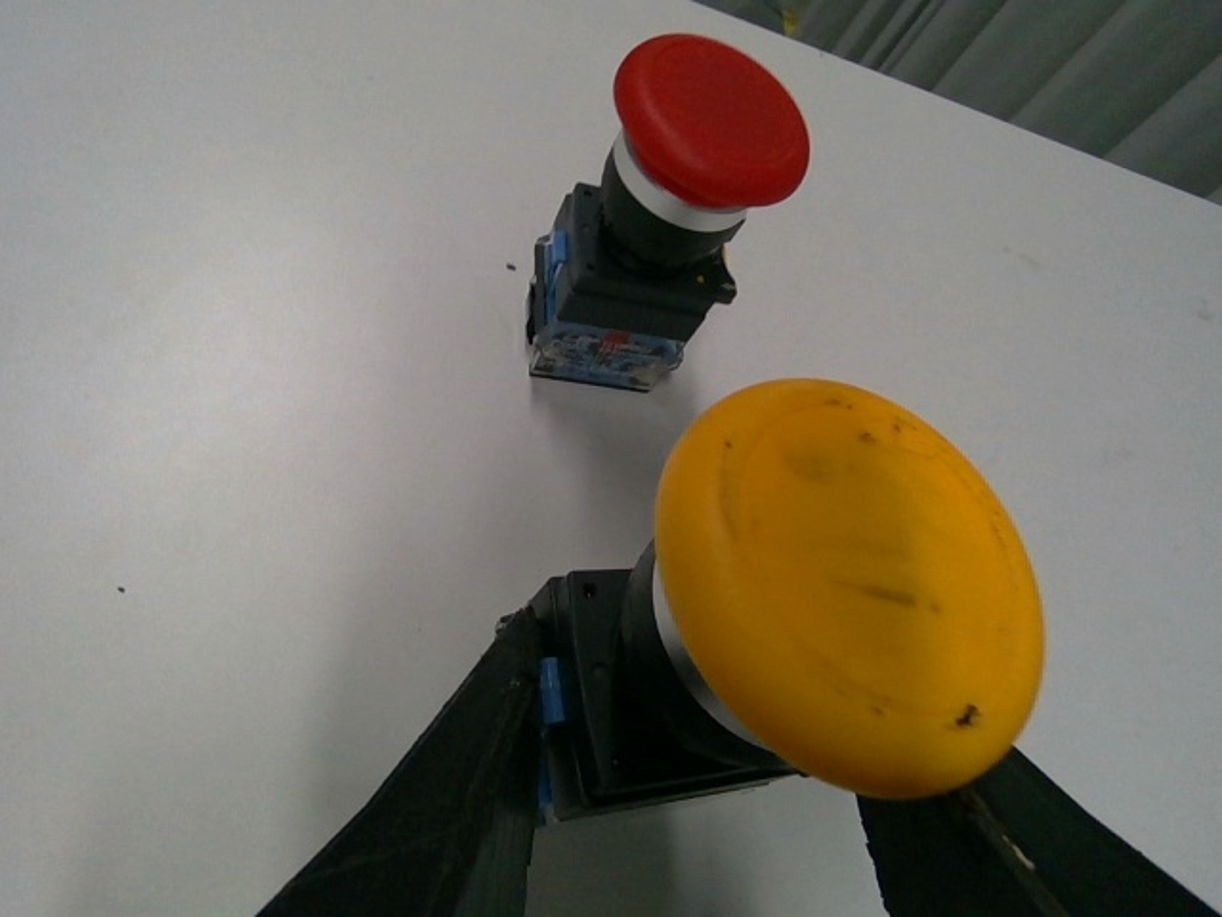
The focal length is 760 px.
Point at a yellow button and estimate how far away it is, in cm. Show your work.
Pixel: (841, 572)
Opposite edges: (725, 400), (976, 777)
Apparent size = sqrt((976 - 725)**2 + (777 - 400)**2) = 453 px
Real size ~ 3.7 cm
Depth = focal length * real size / apparent size = 760 * 3.7 / 453 = 6.2 cm
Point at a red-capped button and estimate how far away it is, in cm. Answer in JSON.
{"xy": [673, 184], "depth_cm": 12.8}
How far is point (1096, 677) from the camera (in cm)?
20.9
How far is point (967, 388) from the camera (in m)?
0.238
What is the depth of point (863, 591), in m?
0.062
